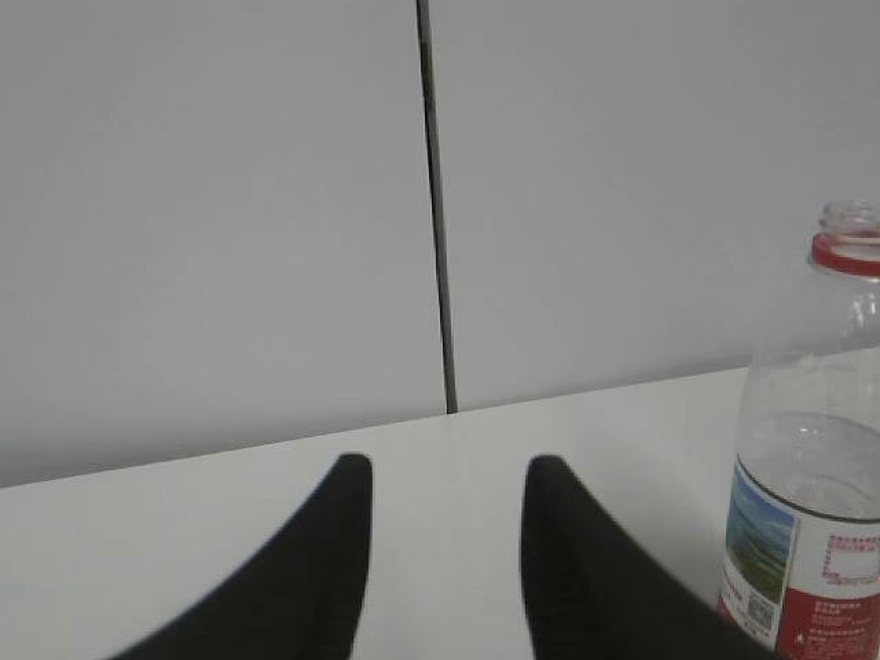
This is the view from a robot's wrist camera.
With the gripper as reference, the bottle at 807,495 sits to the right.
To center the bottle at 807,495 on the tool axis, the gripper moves 12.1 centimeters right and 6.6 centimeters down.
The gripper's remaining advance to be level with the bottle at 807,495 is 9.4 centimeters.
